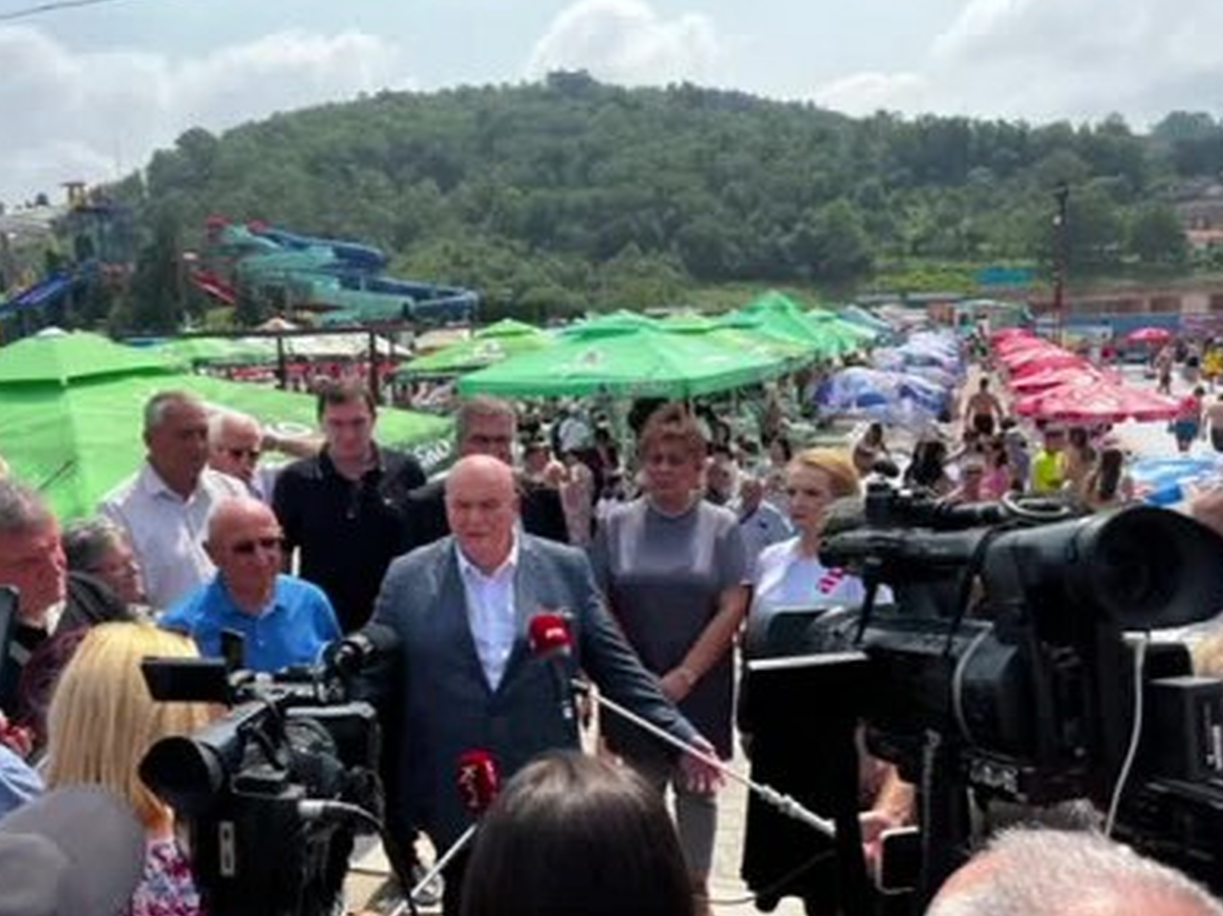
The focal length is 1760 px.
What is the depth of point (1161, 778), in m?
1.805
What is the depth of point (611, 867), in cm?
182.3
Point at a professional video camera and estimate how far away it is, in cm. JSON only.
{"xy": [1034, 677], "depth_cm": 182.0}
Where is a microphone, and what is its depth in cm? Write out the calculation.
Pixel: (472, 797)
Endpoints: (390, 911), (494, 756)
Apparent span = √((494 - 390)² + (911 - 756)²) = 187 px
Actual span ≈ 22.9 cm
Distance = focal length · actual span / apparent span = 1760 · 22.9 / 187 = 215.5 cm
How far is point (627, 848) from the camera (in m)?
1.830
